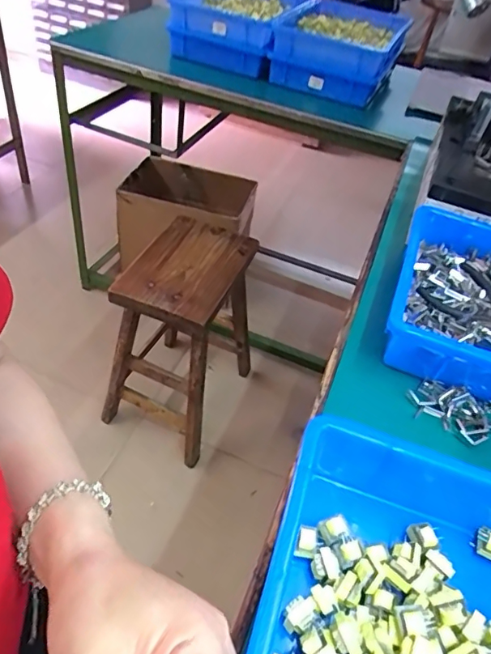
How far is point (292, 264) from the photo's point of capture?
1762mm

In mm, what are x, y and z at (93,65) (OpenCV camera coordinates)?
(-333, -572, 1059)

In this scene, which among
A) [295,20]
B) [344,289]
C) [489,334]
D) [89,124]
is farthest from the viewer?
[344,289]

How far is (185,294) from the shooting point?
951 mm

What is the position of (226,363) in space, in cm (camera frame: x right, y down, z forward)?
(-5.6, 10.5, 139.6)

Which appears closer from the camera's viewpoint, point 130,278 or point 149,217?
point 130,278

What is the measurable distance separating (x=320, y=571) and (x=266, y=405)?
3.276 feet

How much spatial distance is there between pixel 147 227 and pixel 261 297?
1.570ft

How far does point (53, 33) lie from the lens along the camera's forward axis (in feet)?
7.912

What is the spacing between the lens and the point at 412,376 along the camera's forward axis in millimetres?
481

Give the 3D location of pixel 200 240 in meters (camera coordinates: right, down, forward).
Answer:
(-0.099, -0.188, 1.059)

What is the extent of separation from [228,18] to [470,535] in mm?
1033

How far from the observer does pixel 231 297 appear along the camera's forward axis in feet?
3.775

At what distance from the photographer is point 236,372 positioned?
1385mm

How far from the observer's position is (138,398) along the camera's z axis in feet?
3.756

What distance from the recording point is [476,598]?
0.346m

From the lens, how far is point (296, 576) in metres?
0.326

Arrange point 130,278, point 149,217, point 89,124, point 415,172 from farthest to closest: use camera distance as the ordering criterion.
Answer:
point 149,217 > point 89,124 > point 130,278 > point 415,172

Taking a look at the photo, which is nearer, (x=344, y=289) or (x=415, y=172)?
(x=415, y=172)

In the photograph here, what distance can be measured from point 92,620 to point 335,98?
100.8 centimetres

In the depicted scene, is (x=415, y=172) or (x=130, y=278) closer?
(x=415, y=172)

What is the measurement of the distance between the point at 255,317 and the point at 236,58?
0.822 meters

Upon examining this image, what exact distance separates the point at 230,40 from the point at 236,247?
423mm
